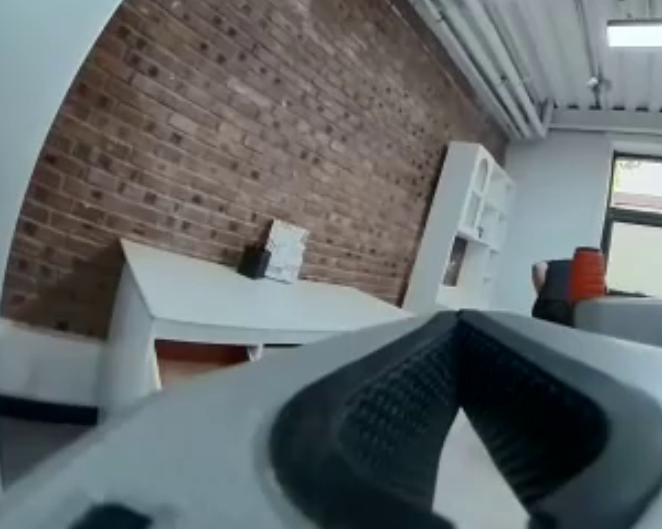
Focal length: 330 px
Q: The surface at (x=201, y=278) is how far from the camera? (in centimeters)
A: 124cm.
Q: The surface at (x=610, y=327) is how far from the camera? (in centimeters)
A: 15cm.
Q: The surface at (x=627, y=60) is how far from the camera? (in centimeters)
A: 154cm.
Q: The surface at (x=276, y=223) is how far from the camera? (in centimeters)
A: 161cm.
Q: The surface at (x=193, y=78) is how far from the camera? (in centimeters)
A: 119cm.
